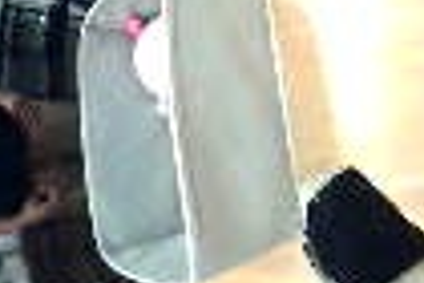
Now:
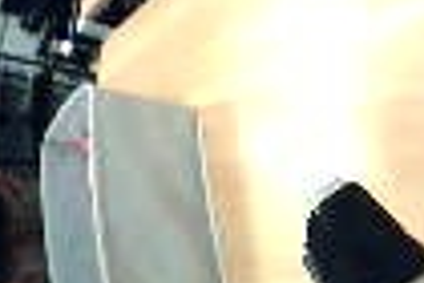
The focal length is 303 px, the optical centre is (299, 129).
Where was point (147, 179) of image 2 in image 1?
[220, 40]
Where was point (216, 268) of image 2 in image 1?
[286, 151]
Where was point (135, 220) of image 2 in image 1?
[209, 80]
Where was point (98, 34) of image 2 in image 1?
out of view
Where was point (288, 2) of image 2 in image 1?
out of view
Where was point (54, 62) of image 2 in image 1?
out of view
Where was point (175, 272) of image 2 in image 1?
[249, 147]
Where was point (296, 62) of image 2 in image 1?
out of view
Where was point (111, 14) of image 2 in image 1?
out of view
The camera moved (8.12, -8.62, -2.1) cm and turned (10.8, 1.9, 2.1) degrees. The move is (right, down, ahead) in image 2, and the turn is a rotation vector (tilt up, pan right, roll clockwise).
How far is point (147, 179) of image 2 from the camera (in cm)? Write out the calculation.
Same point in image 1: (220, 40)
Lens distortion: too large to triangulate
Estimated depth: about 31.8 cm
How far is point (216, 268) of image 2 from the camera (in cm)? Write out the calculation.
Same point in image 1: (286, 151)
Lens distortion: too large to triangulate
Estimated depth: about 35.6 cm
